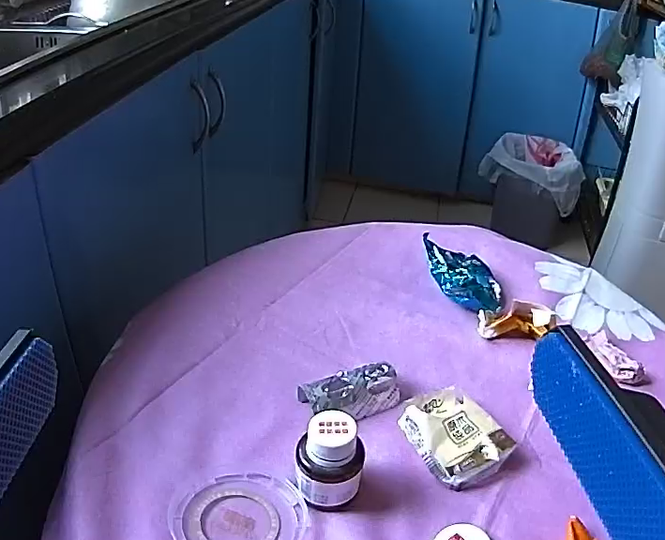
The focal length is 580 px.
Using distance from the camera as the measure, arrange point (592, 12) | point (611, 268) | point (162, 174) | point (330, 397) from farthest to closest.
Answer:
point (592, 12), point (611, 268), point (162, 174), point (330, 397)

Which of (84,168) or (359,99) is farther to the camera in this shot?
(359,99)

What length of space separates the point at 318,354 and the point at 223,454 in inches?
5.14

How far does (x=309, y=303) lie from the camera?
547 millimetres

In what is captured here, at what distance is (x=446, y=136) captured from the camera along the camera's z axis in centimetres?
185.0

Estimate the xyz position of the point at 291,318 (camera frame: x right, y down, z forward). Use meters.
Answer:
(-0.037, 0.045, 0.529)

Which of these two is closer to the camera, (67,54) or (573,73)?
(67,54)

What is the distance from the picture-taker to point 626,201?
1.311 metres

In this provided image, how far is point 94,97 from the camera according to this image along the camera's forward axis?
513 mm

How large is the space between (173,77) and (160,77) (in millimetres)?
40

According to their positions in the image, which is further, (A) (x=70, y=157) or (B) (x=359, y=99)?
(B) (x=359, y=99)

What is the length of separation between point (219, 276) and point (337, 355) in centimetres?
15.9

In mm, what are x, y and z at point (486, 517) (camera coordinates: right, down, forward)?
(107, 175, 366)

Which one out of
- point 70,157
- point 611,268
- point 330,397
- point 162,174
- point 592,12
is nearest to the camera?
point 330,397

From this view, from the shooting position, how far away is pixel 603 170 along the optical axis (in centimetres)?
172.6

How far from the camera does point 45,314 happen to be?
19.63 inches

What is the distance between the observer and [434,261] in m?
0.568

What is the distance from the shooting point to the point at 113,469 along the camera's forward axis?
37.5 cm

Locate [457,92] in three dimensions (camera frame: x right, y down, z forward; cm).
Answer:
(40.7, -56.1, 176.0)

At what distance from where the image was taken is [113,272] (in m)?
0.629

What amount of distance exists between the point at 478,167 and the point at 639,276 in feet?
2.443

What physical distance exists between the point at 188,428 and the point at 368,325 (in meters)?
0.191

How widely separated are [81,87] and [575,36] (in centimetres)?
160.1
